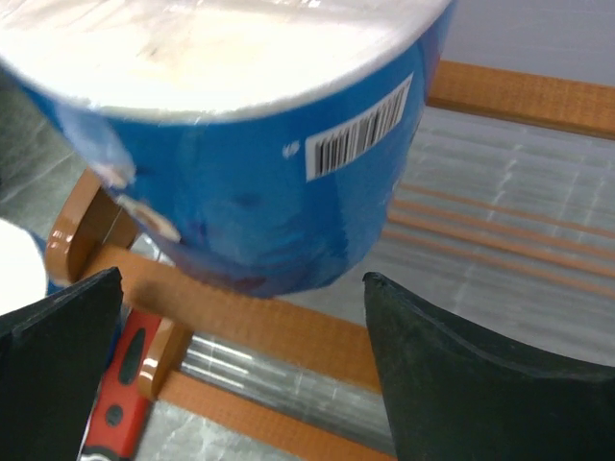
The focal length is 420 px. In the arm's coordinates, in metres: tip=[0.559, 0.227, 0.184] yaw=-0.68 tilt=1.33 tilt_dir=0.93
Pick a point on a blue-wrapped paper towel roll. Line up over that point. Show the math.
Blue-wrapped paper towel roll: at (234, 106)
Where the gripper would land: (239, 280)
Offset right in the image ≈ 0.018 m
Offset up in the image ≈ -0.003 m
Image right, in the arm's axes = (cos(yaw), sin(yaw)) = (cos(-0.68), sin(-0.68)) = (0.778, -0.629)
Image up, in the arm's axes = (-sin(yaw), cos(yaw)) = (0.629, 0.778)
Move = offset right × image right + offset up × image up = 0.018 × (0.778, -0.629) + (-0.003) × (0.629, 0.778) = (0.012, -0.014) m
Target = tip + move = (0.559, 0.227) + (0.012, -0.014) = (0.571, 0.213) m
Distance to move = √(0.012² + (-0.014)²) = 0.018 m
Lined up before moving (within 0.02 m)? 0.018 < 0.02, so yes
